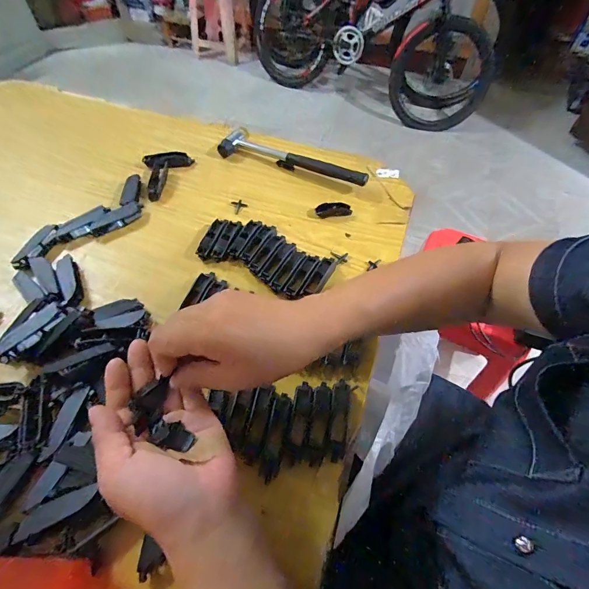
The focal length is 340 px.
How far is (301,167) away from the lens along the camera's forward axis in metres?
0.53

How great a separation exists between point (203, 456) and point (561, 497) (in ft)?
0.71

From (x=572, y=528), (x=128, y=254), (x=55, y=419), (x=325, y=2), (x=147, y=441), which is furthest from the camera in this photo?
(x=325, y=2)

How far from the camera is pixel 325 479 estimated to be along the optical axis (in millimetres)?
295

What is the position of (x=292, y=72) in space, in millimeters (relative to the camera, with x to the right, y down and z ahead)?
(-15, -1588, 2452)

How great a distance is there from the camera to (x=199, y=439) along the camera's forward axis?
24.0 cm

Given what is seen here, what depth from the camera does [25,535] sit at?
0.25 meters

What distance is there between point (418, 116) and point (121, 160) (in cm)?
214.8

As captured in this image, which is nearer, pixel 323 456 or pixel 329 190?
pixel 323 456

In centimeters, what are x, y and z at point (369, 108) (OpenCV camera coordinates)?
(49.9, -123.6, 228.0)

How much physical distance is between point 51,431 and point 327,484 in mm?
244

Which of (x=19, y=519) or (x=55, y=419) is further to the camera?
(x=55, y=419)

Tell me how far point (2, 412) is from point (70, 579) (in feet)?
0.52

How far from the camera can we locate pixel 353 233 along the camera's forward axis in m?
0.47

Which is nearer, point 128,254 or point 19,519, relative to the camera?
point 19,519

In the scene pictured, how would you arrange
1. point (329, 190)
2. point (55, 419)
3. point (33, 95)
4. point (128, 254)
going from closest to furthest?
1. point (55, 419)
2. point (128, 254)
3. point (329, 190)
4. point (33, 95)

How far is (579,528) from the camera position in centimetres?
18.4

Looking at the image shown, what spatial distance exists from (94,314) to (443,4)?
7.910 feet

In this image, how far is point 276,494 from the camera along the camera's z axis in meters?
0.29

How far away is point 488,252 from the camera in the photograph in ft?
0.96

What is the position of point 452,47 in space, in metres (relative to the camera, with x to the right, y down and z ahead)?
(0.940, -1.467, 2.035)

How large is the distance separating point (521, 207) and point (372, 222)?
1.81 m

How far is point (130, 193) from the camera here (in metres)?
0.49
